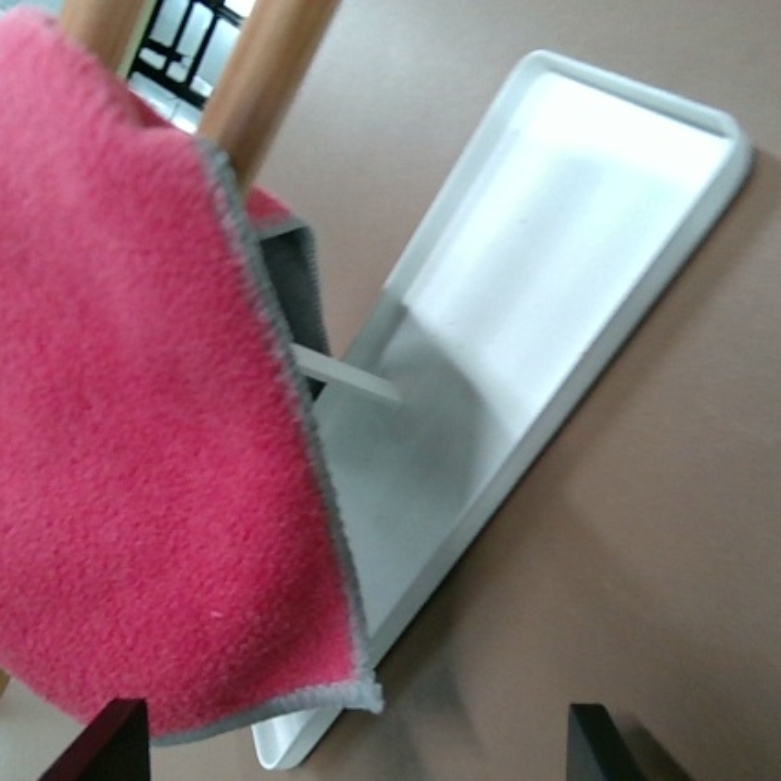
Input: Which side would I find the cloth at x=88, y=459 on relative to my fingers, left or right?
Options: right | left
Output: left
